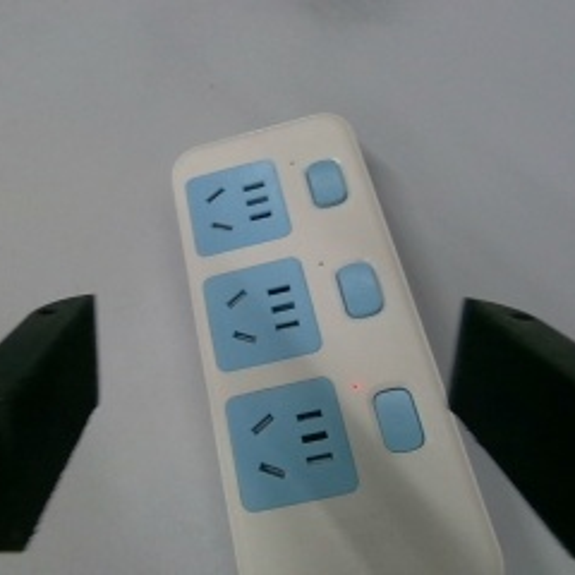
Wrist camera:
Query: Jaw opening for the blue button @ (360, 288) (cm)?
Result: 1.3 cm
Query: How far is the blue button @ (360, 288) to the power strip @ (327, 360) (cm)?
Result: 2.6 cm
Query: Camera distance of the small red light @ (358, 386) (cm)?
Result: 15.6 cm
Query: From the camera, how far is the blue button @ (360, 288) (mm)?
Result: 167 mm
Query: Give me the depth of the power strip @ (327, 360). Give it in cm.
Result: 16.1 cm
